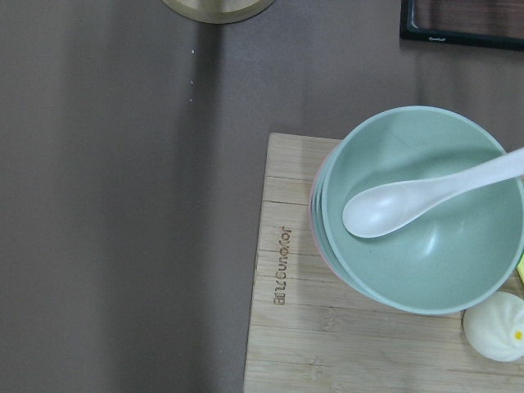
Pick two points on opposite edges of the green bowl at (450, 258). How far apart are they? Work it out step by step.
Actual span ≈ 13.3 cm
Edge pixels: (422, 106), (422, 313)
Apparent span = 313 − 106 = 207 px
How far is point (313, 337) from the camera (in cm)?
34.2
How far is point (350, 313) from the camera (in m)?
0.345
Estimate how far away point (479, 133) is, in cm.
25.4
